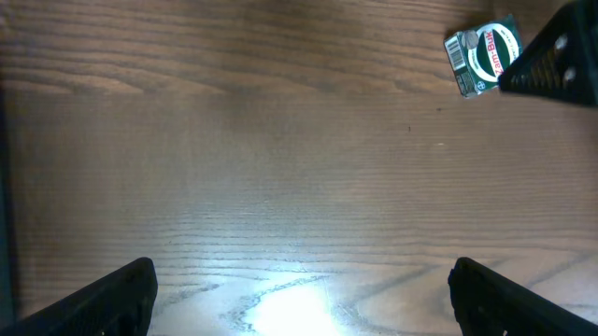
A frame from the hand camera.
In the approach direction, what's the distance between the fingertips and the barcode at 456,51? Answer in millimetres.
Projected onto the approach axis, the distance from the fingertips to the barcode at 456,51 comes to 251 millimetres.
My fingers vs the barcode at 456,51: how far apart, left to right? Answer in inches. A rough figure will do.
The left-right offset of the barcode at 456,51 with respect to the end effector is 6 inches to the right.
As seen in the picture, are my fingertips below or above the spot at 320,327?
The fingertips appear above the spot at 320,327 in the picture.
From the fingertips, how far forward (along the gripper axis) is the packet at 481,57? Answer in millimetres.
The approach depth from the fingertips to the packet at 481,57 is about 236 millimetres.
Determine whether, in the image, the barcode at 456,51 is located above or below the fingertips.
In the image, the barcode at 456,51 is above the fingertips.
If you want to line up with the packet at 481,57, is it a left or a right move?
Horizontally, the packet at 481,57 is offset from the gripper to the right.
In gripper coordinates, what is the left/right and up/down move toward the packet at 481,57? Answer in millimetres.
The sideways and vertical offset from the gripper's axis to the packet at 481,57 is 173 millimetres to the right and 41 millimetres up.
